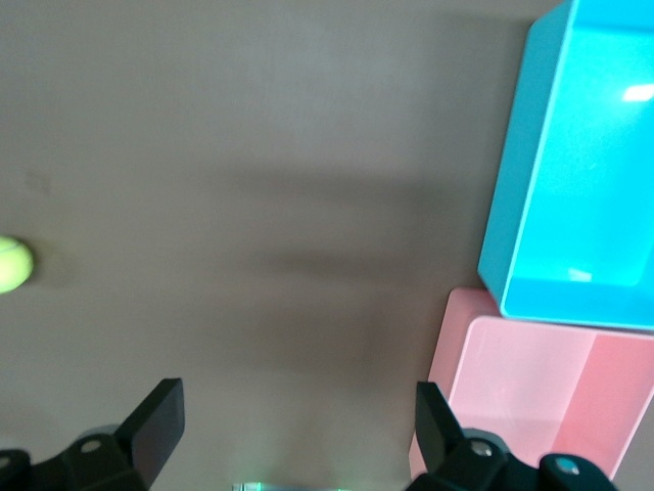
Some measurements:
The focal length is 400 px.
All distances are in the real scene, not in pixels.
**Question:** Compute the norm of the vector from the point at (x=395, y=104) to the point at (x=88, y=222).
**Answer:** 405 millimetres

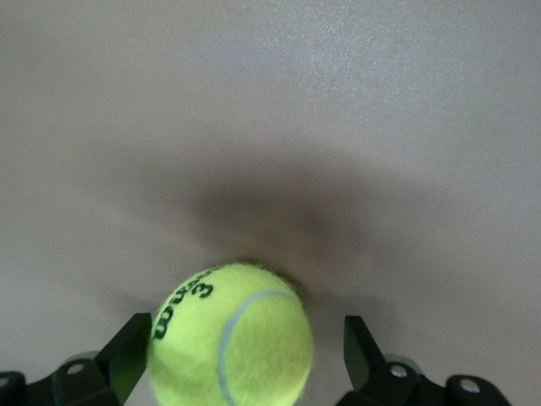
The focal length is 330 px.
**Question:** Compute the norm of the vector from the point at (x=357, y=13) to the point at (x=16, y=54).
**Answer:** 155 millimetres

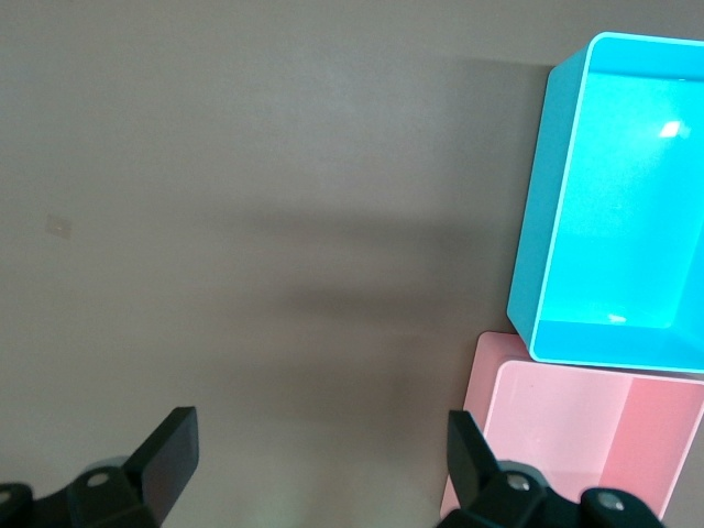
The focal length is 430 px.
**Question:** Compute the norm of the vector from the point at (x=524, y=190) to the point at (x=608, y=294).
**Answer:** 176 millimetres

